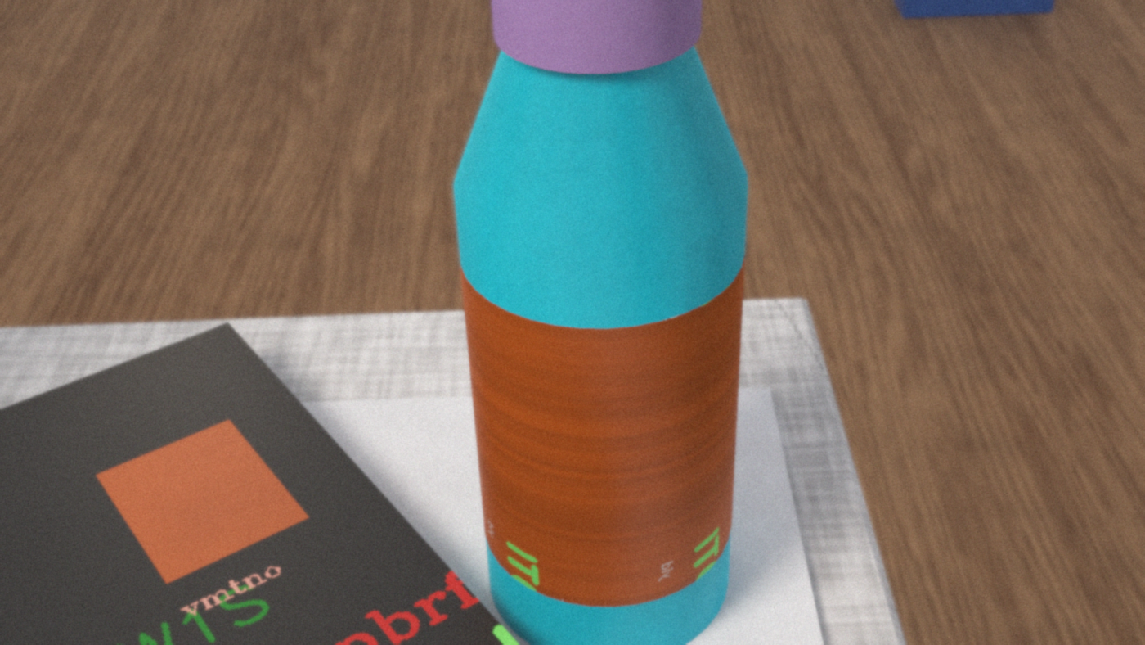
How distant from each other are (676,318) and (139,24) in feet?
8.050

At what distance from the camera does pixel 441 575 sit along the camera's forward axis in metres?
0.245

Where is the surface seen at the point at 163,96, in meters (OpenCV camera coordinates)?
(-0.661, -0.364, 2.213)

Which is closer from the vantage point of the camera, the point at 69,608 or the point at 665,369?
the point at 665,369

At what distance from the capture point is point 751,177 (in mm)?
1939

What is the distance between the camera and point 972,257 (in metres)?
1.752

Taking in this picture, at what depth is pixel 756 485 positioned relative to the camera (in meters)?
0.280

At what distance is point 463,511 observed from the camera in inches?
10.89

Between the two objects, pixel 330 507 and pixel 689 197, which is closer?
pixel 689 197

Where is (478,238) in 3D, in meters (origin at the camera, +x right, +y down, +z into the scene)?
(-0.014, -0.012, 0.203)

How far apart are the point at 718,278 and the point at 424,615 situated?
0.081 meters

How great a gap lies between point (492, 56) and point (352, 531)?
2.107 metres

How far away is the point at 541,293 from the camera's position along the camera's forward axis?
19.9 cm

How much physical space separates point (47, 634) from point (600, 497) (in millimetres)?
100

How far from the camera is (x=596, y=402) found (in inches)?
8.21

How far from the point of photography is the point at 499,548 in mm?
240

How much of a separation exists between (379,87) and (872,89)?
0.788m

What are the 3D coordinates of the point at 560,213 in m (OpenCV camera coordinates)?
(-0.002, -0.015, 0.193)

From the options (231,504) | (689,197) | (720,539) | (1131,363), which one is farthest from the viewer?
(1131,363)

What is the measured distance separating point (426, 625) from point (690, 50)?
0.353 feet

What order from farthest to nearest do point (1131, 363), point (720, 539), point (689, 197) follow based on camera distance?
1. point (1131, 363)
2. point (720, 539)
3. point (689, 197)

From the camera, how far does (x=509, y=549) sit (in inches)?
9.32
